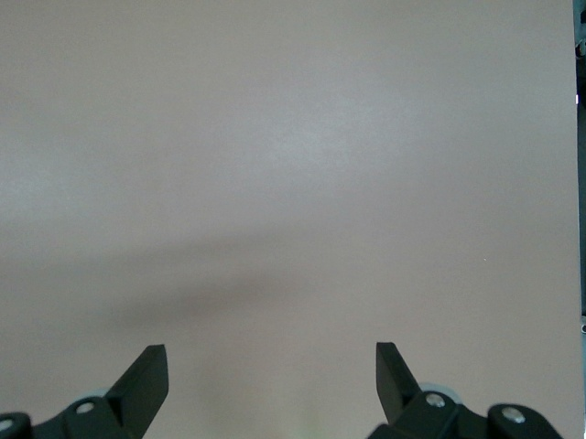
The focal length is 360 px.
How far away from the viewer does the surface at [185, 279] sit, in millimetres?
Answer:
roughly 643 millimetres
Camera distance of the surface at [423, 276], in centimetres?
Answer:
roughly 67 centimetres
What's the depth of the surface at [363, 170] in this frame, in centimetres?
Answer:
roughly 64 centimetres
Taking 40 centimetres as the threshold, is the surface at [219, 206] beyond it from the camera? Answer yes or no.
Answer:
yes
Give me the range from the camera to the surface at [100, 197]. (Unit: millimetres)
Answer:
roughly 619 millimetres
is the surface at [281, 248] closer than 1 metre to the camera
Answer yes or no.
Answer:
yes
